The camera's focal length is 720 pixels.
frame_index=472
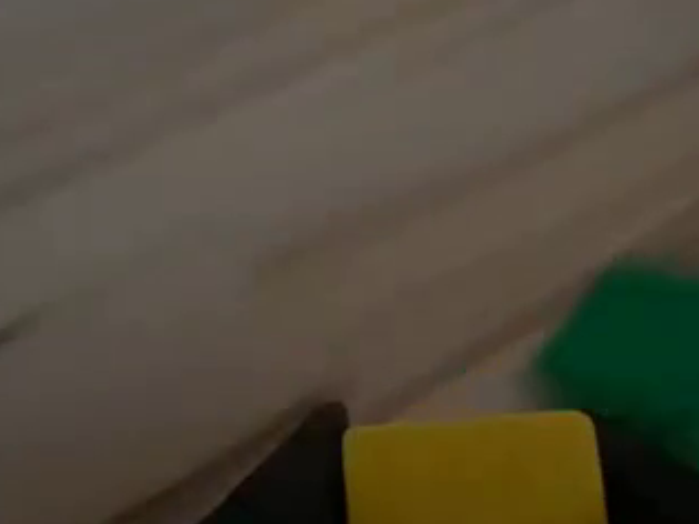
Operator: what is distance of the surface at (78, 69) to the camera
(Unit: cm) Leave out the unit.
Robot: 16
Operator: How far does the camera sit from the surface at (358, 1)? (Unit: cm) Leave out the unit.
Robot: 17
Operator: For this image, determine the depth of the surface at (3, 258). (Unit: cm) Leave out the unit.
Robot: 14
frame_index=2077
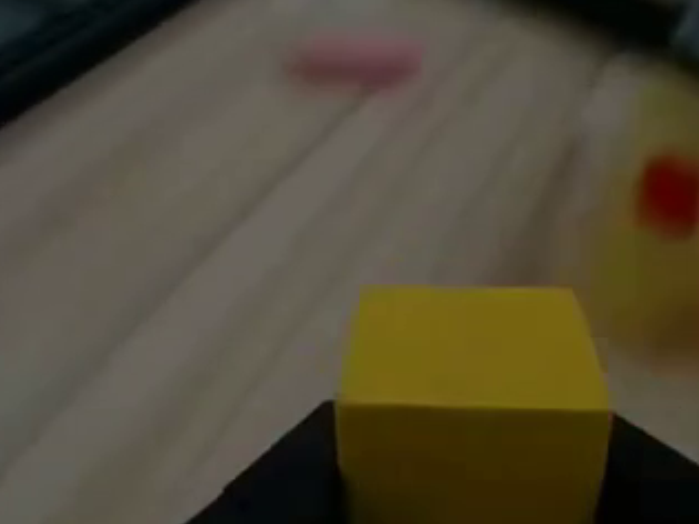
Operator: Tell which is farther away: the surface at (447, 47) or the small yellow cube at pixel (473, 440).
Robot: surface at (447, 47)
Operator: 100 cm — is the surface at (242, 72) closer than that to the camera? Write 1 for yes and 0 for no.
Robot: 1
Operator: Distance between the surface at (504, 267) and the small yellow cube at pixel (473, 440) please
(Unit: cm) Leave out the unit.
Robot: 28
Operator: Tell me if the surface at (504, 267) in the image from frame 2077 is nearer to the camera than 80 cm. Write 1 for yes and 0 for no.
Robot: 1
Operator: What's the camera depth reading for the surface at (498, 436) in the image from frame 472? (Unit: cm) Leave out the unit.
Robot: 8
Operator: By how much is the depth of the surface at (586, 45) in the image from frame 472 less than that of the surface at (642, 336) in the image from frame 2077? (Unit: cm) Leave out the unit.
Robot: 17
